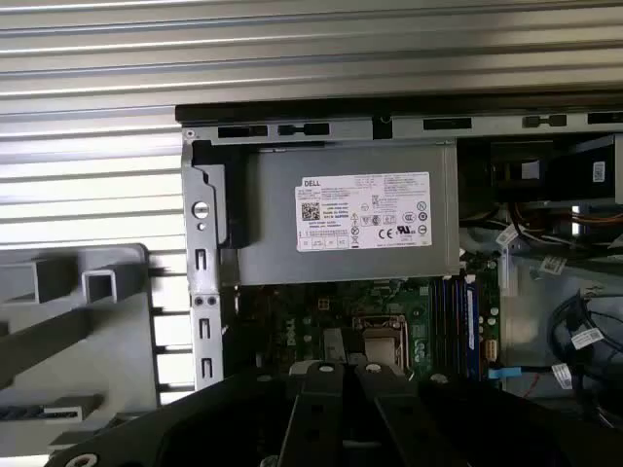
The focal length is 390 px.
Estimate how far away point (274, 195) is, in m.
0.221
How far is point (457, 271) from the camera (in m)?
0.225
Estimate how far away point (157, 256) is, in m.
0.378
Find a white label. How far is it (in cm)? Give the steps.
Pixel: (377, 209)
Opposite edges: (296, 214), (430, 208)
Apparent size = √((430 − 296)² + (214 − 208)²) = 134 px
Physical size ≈ 7.7 cm
Depth = focal length × physical size / apparent size = 390 × 7.7 / 134 = 22.4 cm
